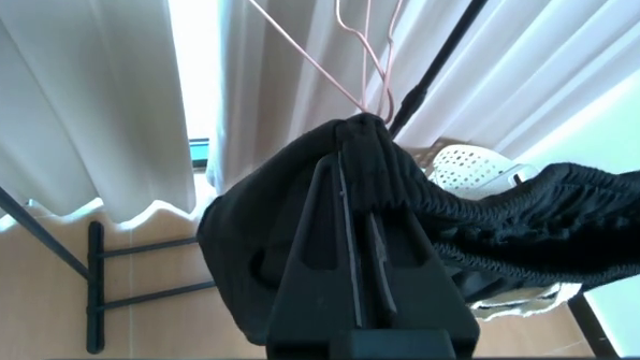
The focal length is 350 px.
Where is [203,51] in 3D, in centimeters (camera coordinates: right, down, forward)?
(-23.4, -26.0, 70.3)

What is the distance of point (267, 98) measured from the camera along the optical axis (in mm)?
887

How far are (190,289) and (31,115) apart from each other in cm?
65.7

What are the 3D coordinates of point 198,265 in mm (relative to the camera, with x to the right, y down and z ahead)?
(-412, 290, 1188)

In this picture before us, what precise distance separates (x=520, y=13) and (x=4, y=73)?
1.075 meters

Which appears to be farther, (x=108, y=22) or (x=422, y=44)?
(x=422, y=44)

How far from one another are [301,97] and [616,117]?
117.8 centimetres

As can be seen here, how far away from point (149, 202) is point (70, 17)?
73.2cm

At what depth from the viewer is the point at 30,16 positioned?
52.8cm

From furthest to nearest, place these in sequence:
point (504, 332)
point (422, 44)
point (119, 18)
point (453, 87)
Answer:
1. point (504, 332)
2. point (453, 87)
3. point (422, 44)
4. point (119, 18)

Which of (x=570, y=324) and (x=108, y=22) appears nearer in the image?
(x=108, y=22)

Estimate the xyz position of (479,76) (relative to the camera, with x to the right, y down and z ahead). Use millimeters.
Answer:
(467, -302, 1011)

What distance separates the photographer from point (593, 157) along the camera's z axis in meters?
1.302

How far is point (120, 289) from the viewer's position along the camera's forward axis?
3.574 ft

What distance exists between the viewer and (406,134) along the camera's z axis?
1.210 meters

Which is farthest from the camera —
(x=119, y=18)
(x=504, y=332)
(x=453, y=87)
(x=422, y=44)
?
(x=504, y=332)

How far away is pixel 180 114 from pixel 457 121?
901 millimetres

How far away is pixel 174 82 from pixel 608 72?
1.364m

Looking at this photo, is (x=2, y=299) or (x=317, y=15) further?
(x=2, y=299)

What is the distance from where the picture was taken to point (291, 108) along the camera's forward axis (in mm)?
918

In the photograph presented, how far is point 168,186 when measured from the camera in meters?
1.103

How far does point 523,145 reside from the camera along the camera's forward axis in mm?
1521

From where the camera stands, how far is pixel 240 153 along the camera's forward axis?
1.024 m
